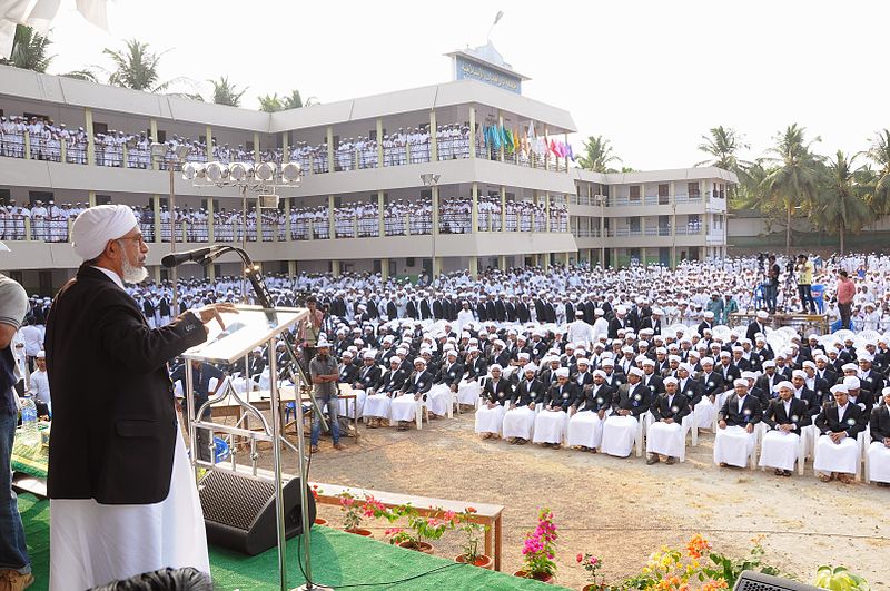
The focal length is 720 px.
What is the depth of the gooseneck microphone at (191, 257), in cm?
295.4
